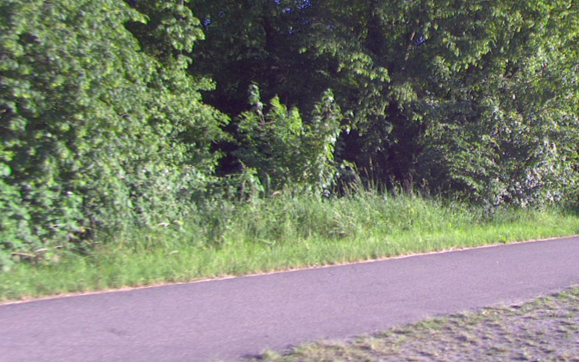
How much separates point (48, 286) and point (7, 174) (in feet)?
8.42

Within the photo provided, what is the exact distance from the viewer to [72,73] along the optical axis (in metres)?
8.40

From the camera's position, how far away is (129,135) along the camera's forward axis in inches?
405

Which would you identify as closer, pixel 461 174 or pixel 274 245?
pixel 274 245

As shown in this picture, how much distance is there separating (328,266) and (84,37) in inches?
196

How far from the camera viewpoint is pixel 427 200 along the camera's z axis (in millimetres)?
12450

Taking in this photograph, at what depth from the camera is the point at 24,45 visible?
26.3 ft

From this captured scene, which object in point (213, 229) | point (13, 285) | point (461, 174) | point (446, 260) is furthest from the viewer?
point (461, 174)

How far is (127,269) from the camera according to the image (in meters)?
7.56

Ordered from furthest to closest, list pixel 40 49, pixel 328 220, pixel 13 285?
pixel 328 220 > pixel 40 49 > pixel 13 285

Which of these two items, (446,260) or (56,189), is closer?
(56,189)

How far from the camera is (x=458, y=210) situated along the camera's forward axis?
12.5 metres

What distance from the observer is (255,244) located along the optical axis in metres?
9.31

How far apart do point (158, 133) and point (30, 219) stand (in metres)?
3.38

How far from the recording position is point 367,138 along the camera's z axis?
16.1 meters

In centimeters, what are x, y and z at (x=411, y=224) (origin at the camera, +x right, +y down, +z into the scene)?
(240, 82, 1136)

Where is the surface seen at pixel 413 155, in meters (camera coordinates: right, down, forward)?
(3.69, -0.72, 17.14)

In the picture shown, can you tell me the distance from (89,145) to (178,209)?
178cm

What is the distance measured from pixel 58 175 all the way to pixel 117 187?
766 mm

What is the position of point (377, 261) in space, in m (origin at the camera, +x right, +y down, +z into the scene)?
(1.36, 1.18, 8.91)

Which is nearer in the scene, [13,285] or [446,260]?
[13,285]

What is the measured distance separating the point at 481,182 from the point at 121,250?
7.93 meters

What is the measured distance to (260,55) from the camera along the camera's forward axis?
18.9m
